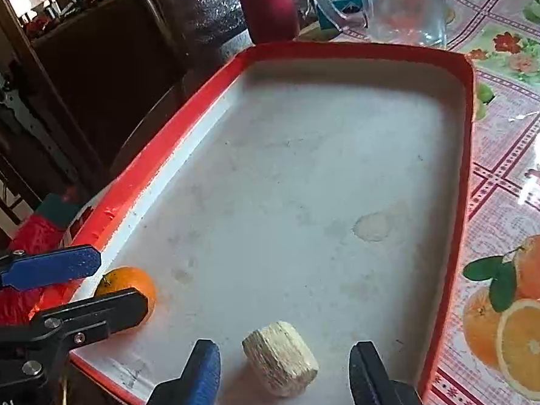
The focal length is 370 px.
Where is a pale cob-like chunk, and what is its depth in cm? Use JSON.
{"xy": [280, 366], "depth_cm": 13.9}
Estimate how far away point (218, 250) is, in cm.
21.1
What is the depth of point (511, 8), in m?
0.301
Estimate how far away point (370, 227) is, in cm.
19.8
